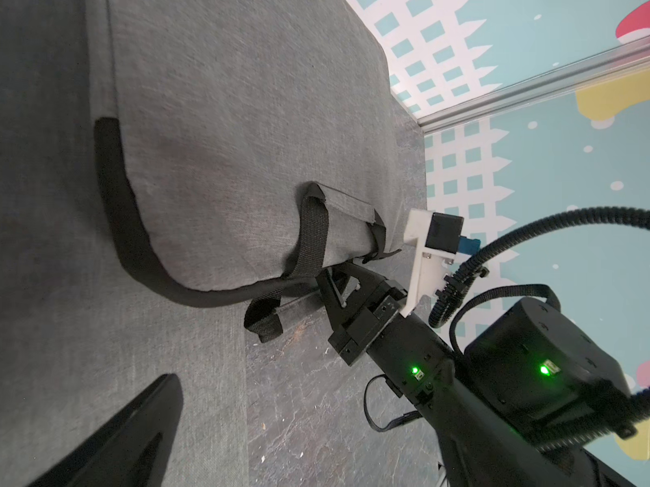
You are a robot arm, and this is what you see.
How far does the camera sit from the surface at (347,328)? Tell me briefly. The surface at (347,328) sits about 25.0 cm away.
How far does the camera sit from the surface at (415,337)? Tell me briefly. The surface at (415,337) sits about 23.8 cm away.
How far does the camera sit from the surface at (90,368)? Tell me briefly. The surface at (90,368) sits about 11.4 cm away.
How far does the camera sit from the surface at (146,418)? Tell me briefly. The surface at (146,418) sits about 7.1 cm away.
How far does the camera sit from the surface at (341,48)? Tell me briefly. The surface at (341,48) sits about 24.4 cm away.
